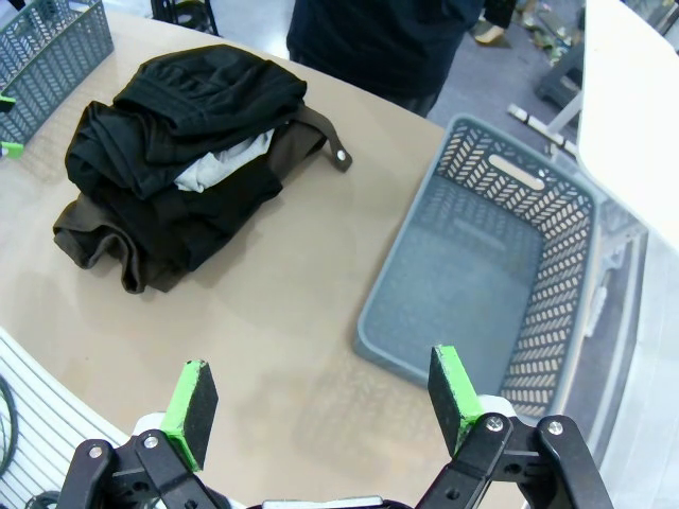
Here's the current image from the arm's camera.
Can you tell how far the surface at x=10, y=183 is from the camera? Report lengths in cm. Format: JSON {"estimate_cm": 45.9}
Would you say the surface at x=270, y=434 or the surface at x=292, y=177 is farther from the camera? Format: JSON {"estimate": "surface at x=292, y=177"}
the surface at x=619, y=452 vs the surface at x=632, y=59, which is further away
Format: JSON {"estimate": "surface at x=619, y=452"}
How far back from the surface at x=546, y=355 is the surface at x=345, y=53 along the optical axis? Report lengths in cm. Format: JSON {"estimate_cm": 27.3}
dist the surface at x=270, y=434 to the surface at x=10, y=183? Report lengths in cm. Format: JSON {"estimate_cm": 57.0}
